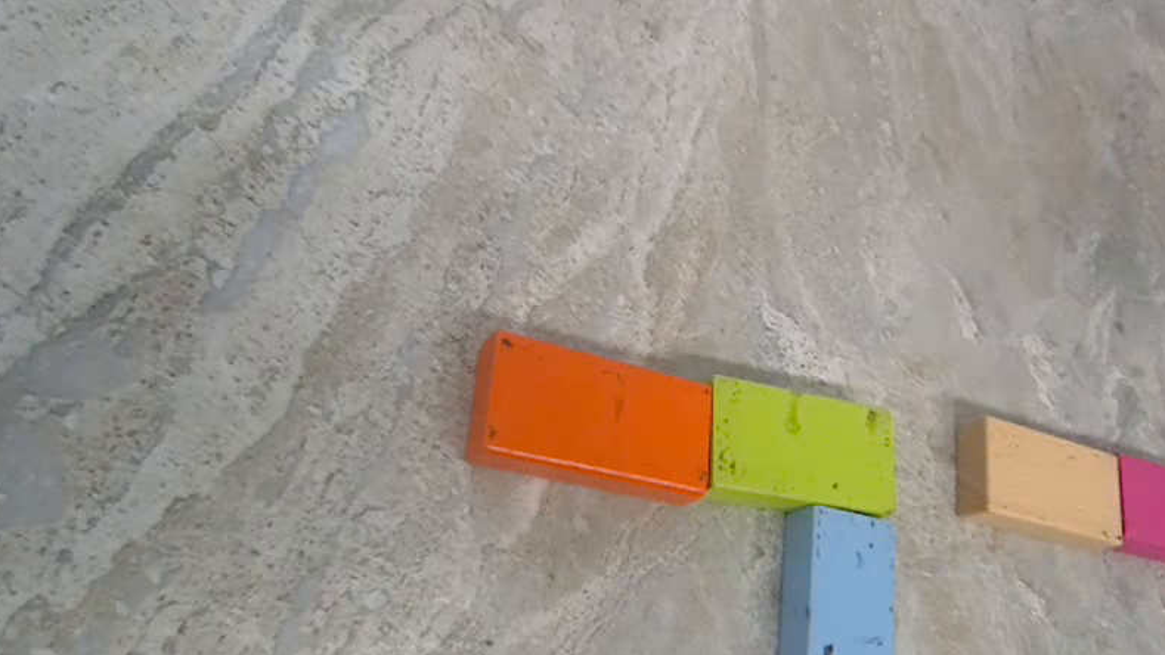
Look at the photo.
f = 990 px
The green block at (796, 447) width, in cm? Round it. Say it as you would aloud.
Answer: three centimetres
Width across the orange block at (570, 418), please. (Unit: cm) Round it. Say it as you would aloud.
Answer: three centimetres
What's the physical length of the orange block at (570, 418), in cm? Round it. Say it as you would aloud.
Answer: six centimetres
